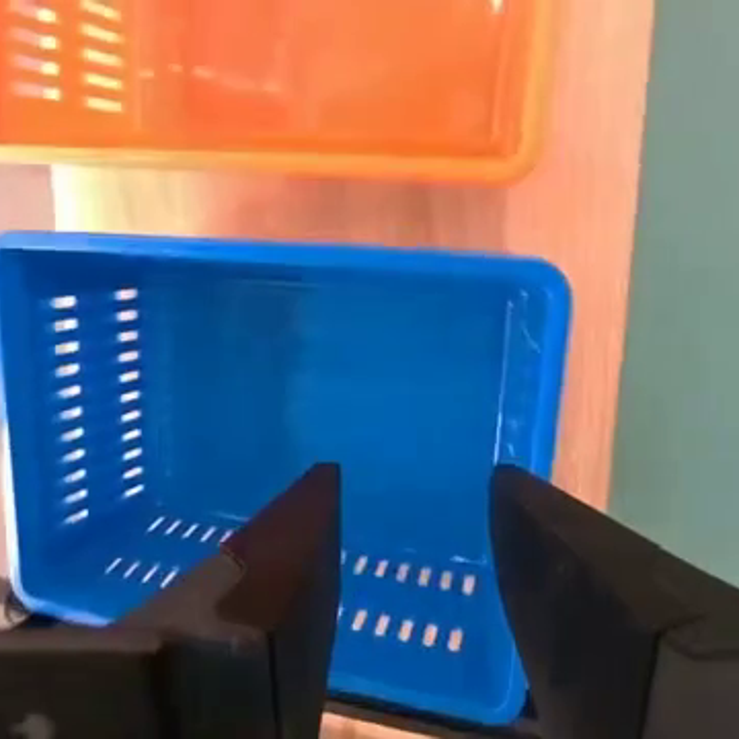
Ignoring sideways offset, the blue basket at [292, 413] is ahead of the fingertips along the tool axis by 13.4 centimetres.
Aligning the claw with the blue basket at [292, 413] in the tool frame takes 3.5 centimetres to the left and 4.3 centimetres down.
